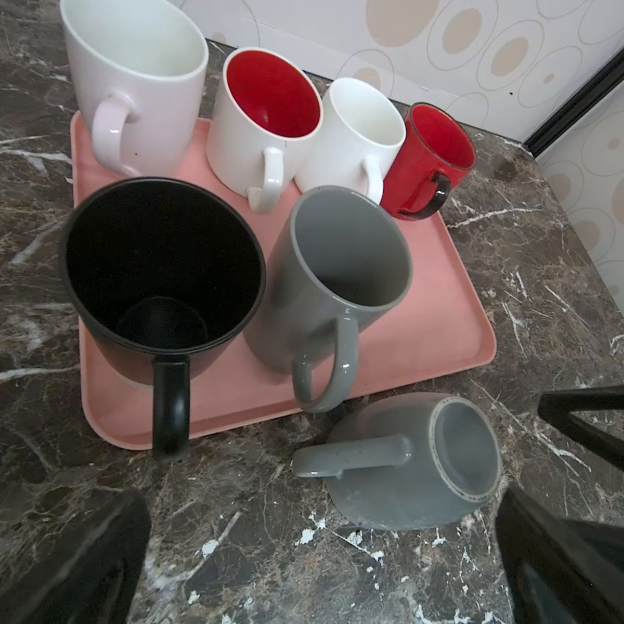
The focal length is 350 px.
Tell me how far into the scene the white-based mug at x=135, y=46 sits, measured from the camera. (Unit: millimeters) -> 242 mm
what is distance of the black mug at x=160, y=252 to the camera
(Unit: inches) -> 8.3 in
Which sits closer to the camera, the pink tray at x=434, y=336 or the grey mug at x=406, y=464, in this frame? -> the grey mug
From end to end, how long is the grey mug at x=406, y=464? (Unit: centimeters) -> 11.5 cm
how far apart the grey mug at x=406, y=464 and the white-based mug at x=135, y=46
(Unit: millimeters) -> 310 mm
